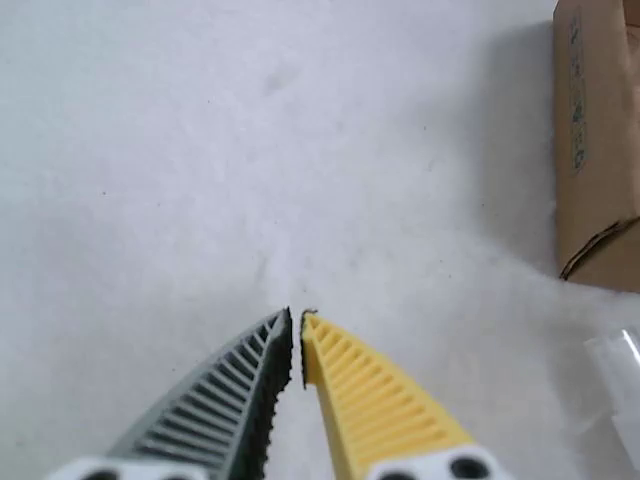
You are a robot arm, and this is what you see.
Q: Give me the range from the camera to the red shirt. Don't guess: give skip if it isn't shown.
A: skip
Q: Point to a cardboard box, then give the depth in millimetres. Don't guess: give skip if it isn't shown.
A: [599, 149], 159 millimeters
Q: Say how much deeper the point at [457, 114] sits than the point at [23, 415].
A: 59 millimeters
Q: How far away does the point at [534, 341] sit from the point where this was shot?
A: 169 millimeters
